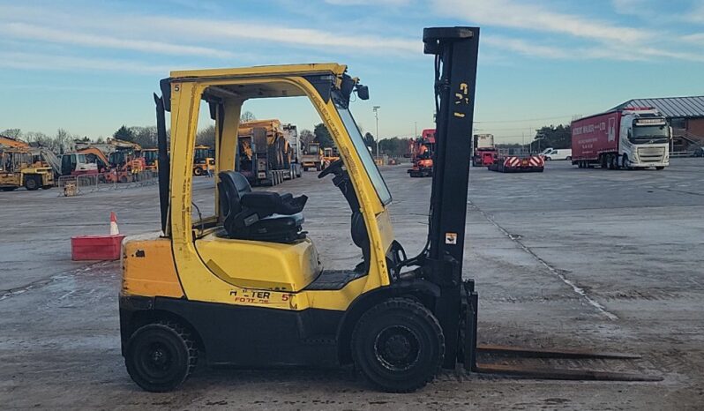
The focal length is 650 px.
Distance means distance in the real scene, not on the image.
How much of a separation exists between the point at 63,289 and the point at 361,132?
6243 mm

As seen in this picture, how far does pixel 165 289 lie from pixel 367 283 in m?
1.54

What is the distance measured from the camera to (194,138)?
4.90 metres

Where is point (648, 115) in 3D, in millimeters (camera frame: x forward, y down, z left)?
(39344, -5441, -18037)

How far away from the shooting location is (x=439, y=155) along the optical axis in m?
4.96

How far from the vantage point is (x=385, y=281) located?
186 inches

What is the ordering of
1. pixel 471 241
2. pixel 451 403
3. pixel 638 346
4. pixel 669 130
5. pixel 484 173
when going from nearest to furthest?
pixel 451 403 < pixel 638 346 < pixel 471 241 < pixel 669 130 < pixel 484 173

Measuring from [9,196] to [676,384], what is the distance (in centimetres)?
4024

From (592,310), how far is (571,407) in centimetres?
311

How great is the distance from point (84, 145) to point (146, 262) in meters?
60.1

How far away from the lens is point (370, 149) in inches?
221

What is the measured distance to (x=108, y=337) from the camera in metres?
6.80

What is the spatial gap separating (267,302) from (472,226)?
38.2ft

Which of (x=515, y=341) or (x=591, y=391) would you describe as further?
(x=515, y=341)

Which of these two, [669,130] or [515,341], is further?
[669,130]

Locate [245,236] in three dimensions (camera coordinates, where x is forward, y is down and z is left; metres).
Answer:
(5.02, 0.24, 0.82)

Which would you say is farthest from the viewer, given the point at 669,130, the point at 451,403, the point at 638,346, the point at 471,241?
the point at 669,130

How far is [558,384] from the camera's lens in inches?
196

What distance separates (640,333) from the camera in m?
6.40

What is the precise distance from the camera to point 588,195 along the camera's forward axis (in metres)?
23.8

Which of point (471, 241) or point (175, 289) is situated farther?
point (471, 241)

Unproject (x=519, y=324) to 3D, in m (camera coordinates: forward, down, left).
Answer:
(6.88, 1.26, -1.77)

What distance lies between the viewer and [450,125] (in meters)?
4.86
